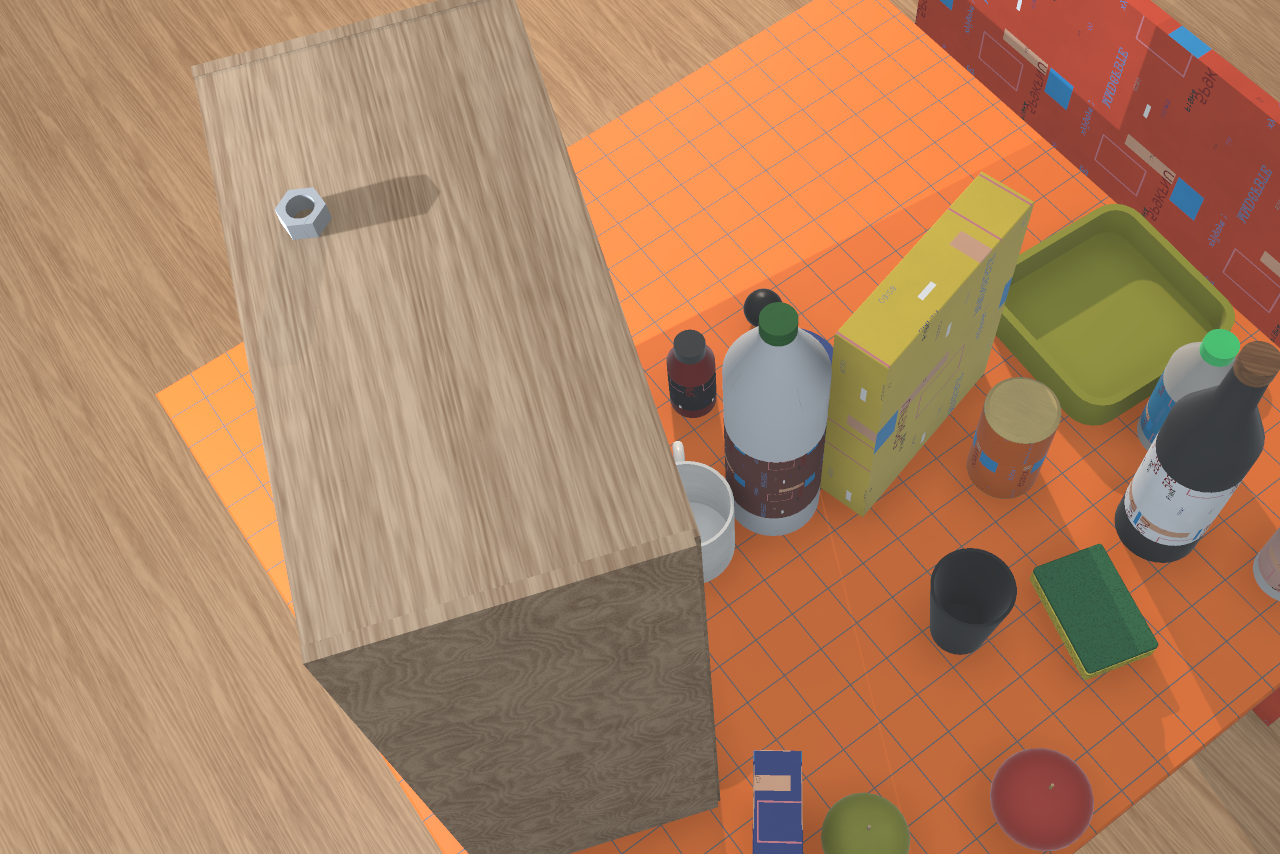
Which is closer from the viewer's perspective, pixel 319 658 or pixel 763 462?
pixel 319 658

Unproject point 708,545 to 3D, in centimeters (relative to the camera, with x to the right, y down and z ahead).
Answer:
(6.0, 10.3, 123.5)

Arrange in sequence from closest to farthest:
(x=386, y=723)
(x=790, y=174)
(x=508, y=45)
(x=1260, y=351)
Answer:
(x=386, y=723) → (x=508, y=45) → (x=1260, y=351) → (x=790, y=174)

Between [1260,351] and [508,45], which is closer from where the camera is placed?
[508,45]

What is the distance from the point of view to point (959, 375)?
4.275ft

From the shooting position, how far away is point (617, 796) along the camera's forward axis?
3.555 feet

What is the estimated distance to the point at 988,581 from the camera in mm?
1224

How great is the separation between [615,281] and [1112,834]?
3.781ft

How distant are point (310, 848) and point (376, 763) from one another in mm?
152

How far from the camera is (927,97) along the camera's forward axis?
5.101 ft

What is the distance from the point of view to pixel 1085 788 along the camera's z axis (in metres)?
1.134

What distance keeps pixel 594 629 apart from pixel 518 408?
12.7cm

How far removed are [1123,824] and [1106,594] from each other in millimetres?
925

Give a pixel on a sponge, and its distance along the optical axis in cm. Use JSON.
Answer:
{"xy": [1093, 611], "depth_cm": 124.4}

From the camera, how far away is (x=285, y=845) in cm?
209.2

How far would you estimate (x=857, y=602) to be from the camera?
1288 millimetres

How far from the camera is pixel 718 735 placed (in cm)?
124.0

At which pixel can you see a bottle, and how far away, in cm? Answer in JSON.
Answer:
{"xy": [1197, 460], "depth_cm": 112.3}

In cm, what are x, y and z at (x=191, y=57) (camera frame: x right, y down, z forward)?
(-90.0, -74.1, 283.9)
